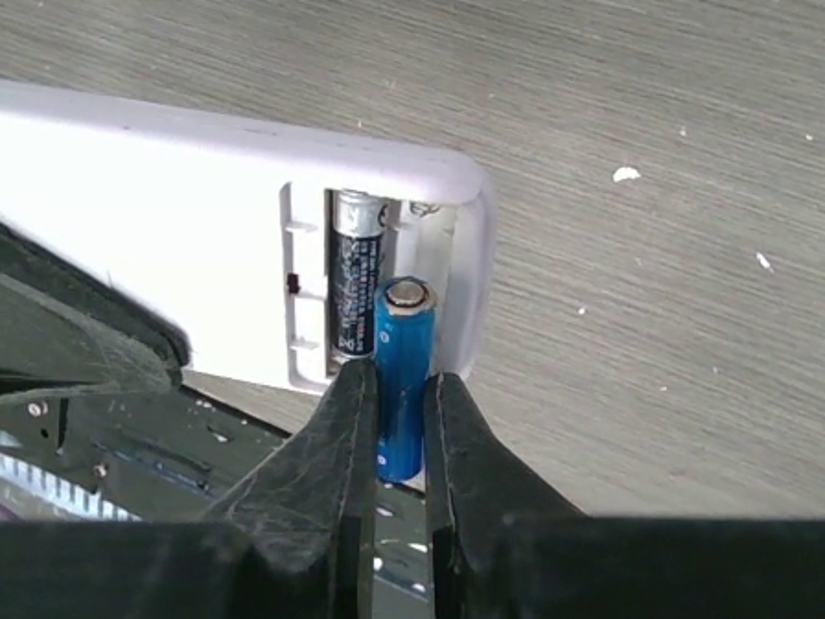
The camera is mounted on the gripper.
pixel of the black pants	not in this picture
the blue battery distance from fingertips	2.2 centimeters
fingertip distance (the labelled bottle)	no labelled bottle in view
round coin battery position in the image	not in view
